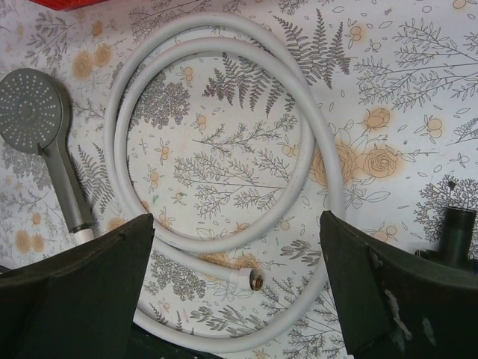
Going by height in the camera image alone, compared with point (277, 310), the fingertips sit higher.
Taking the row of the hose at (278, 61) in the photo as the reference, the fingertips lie below it.
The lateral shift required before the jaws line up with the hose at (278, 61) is 3.7 cm right.
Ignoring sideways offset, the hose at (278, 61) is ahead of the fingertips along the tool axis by 18.4 cm.
